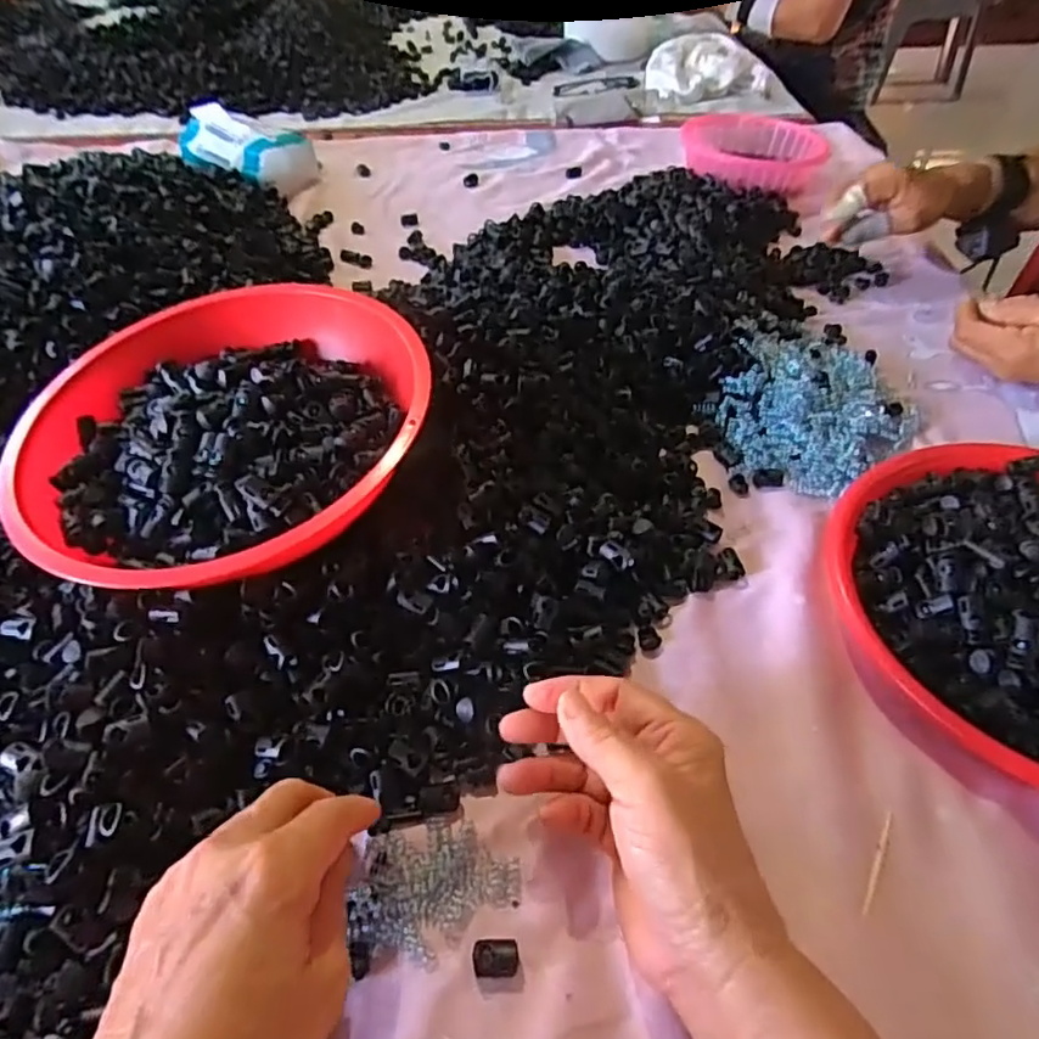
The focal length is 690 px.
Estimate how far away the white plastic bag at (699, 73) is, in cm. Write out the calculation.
Edges: (643, 85), (765, 67)
Physical size ≈ 19.4 cm
Apparent size = √((765 − 643)² + (85 − 67)²) = 123 px
Distance = focal length × physical size ÷ apparent size = 690 × 19.4 ÷ 123 = 108.8 cm
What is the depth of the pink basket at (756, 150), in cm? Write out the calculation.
Edges: (680, 136), (826, 164)
Physical size ≈ 18.2 cm
Apparent size = √((826 − 680)² + (164 − 136)²) = 149 px
Distance = focal length × physical size ÷ apparent size = 690 × 18.2 ÷ 149 = 84.3 cm
